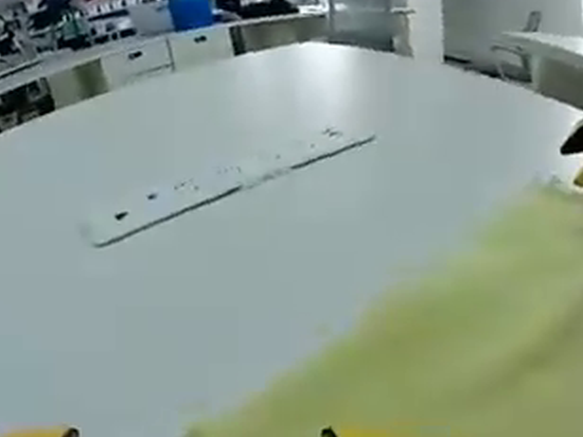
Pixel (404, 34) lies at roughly 3.490 metres from the camera.
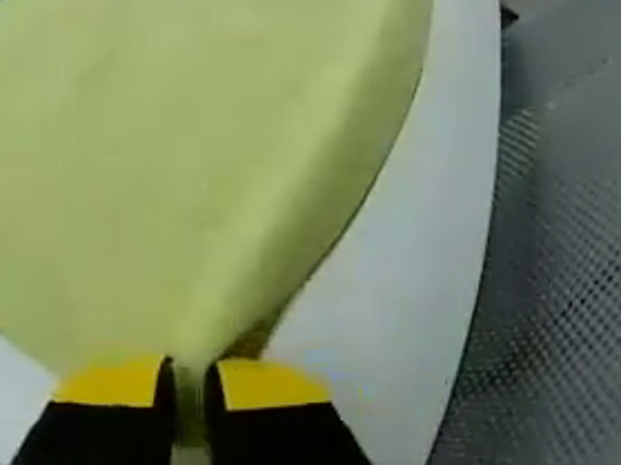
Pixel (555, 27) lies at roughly 0.207 metres from the camera.
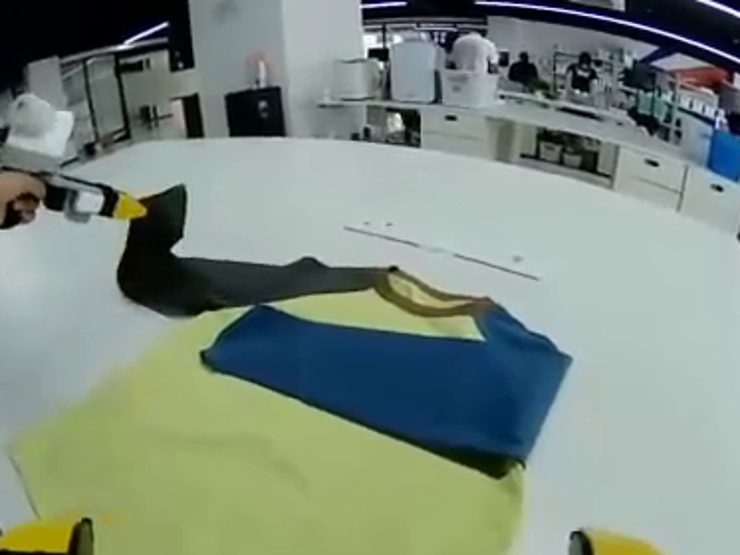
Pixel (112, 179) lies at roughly 1.118 metres from the camera.
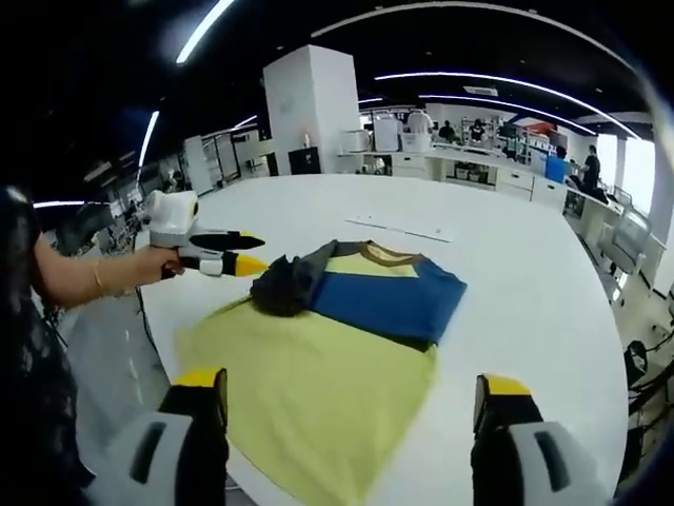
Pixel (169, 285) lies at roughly 0.453 metres from the camera.
